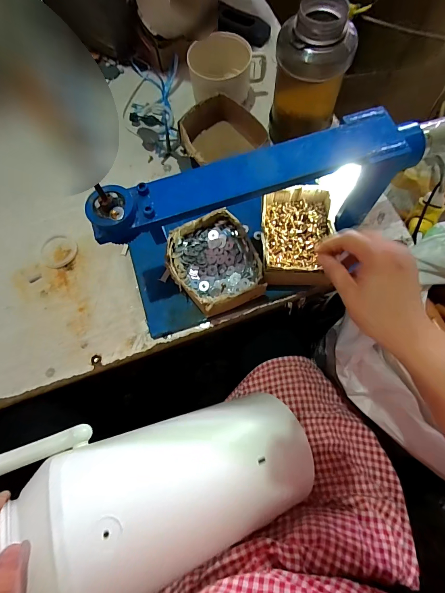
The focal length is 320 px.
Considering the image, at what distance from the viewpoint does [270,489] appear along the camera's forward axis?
36.1 centimetres

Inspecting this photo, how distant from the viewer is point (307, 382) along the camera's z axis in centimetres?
52.8

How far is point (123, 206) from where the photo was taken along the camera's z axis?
1.039ft

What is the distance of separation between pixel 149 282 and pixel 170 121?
32.3 cm

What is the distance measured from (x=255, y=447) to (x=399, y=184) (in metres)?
1.01

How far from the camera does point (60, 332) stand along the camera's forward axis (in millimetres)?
476

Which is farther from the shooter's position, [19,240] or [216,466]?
[19,240]

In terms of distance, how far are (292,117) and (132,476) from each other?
1.788ft

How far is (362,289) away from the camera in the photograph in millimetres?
318

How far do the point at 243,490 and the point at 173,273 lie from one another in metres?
0.28

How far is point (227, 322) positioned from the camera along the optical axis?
1.555 ft

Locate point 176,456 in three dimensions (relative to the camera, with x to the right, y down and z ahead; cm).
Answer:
(-5.0, 17.4, 34.6)

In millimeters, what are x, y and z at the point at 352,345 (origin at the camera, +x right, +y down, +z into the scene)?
(183, 69, 448)

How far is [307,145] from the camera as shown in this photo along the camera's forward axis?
0.34 metres

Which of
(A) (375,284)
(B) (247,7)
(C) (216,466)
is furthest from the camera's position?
(B) (247,7)

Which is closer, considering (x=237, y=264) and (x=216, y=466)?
(x=216, y=466)

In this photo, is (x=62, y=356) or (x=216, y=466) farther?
(x=62, y=356)

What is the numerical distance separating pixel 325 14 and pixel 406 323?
394 mm

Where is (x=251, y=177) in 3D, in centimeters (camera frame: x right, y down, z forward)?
(3.1, -12.8, 34.0)

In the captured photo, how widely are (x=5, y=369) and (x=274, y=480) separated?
409 millimetres

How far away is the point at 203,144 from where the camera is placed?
1.811 ft

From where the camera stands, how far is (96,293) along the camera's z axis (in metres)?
0.49

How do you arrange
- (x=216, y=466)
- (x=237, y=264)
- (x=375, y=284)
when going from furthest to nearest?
(x=237, y=264) > (x=216, y=466) > (x=375, y=284)
